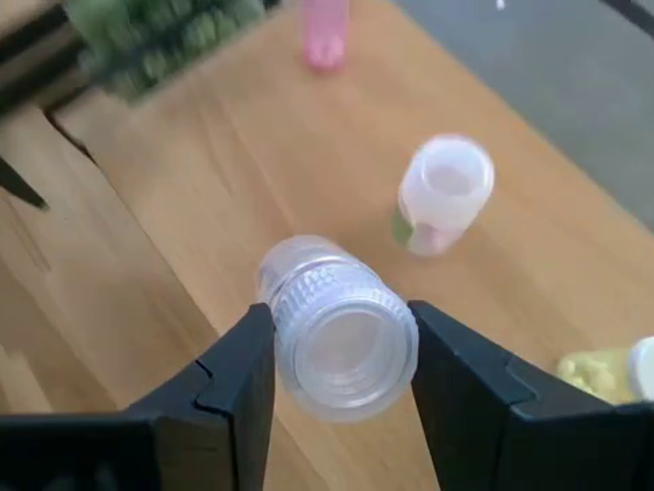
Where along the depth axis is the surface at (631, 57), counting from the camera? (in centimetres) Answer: around 129.0 cm
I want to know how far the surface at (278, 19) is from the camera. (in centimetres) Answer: around 25.9 cm
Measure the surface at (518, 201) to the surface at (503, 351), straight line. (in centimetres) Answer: around 16.6 cm
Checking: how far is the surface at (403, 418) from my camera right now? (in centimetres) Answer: around 19.8 cm
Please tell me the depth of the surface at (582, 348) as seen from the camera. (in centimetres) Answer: around 20.5 cm
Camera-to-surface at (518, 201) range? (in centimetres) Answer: around 22.6 cm
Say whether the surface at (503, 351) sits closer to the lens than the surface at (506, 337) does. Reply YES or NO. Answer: YES
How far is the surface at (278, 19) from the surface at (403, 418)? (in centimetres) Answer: around 22.8 cm
